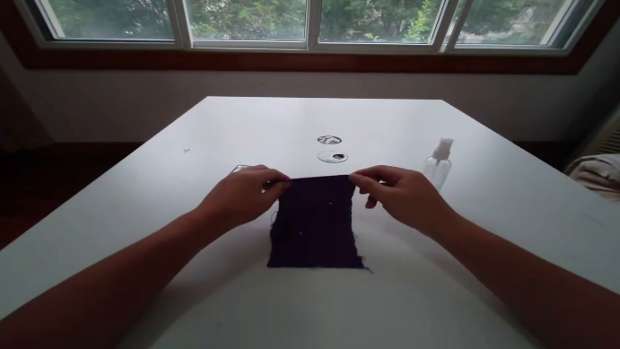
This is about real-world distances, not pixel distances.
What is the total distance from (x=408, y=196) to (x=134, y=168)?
540mm

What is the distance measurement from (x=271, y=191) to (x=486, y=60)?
6.371ft

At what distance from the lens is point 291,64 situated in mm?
1644

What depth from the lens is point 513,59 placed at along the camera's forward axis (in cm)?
166.9

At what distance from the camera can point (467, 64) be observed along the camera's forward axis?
170.3cm

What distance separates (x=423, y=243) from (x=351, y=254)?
103mm

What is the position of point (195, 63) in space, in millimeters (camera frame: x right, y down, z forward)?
(-708, -911, 1607)

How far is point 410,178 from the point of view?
13.78 inches

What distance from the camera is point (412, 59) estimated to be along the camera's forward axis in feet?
5.112

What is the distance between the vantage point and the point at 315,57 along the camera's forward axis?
5.031 ft

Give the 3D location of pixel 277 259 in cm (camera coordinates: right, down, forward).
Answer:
(-4.2, 14.2, 36.9)

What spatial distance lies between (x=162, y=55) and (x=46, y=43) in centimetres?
63.4

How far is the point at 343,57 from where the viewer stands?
1.543 metres

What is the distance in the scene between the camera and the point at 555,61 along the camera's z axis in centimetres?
173.9

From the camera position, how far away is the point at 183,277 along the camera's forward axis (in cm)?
34.1

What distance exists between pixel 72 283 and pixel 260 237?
20.8 centimetres

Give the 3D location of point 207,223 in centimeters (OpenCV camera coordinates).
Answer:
(-11.5, 7.1, 31.3)

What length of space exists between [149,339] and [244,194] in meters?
0.201
